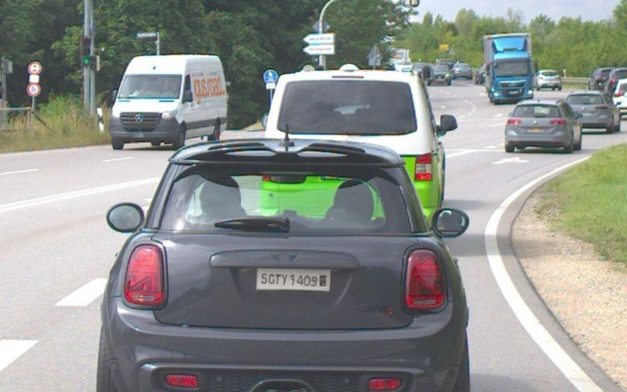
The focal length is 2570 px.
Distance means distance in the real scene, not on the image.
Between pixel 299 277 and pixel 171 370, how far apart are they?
0.69 metres

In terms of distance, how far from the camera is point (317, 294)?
11270 millimetres

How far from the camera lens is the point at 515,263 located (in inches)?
996

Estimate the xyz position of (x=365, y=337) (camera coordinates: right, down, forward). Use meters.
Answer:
(0.23, 0.61, 11.24)

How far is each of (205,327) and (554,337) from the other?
7.01 m

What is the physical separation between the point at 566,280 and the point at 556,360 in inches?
311

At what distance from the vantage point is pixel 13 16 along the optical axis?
259ft

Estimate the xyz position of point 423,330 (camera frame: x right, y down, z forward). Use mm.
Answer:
(482, 581, 11260)

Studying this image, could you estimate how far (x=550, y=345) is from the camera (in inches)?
681

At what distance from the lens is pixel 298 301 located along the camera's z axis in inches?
444

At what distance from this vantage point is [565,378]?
15.2 meters

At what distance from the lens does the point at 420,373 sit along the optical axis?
36.8ft

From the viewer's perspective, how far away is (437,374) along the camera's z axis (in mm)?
11184

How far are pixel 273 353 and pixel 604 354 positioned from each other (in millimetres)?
6275

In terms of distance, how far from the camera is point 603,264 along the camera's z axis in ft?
85.3

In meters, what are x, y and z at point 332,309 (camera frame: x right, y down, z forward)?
(0.08, 0.50, 11.26)

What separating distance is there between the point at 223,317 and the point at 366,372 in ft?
2.23
